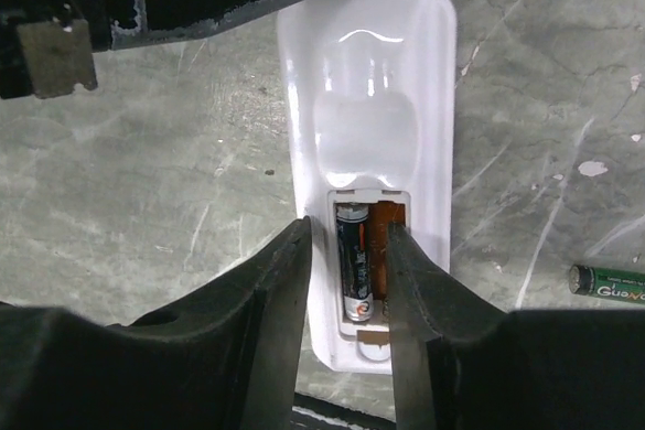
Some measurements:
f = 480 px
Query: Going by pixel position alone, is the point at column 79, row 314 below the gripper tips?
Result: yes
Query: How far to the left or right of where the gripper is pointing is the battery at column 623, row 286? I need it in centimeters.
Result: 9.1 to the right
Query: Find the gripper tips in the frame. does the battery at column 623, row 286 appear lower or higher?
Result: lower
